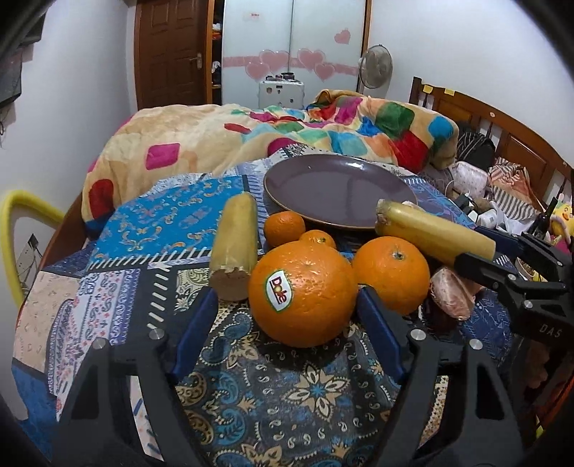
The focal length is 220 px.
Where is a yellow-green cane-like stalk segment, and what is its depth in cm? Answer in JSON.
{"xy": [235, 248], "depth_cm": 15.2}
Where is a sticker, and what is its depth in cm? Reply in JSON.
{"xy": [278, 291], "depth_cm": 10.6}
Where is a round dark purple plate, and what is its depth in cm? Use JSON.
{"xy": [337, 187], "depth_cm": 28.8}
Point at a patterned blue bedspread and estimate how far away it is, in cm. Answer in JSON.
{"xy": [287, 395], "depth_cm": 10.1}
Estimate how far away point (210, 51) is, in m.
1.31
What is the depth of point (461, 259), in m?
0.12
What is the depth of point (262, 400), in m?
0.10
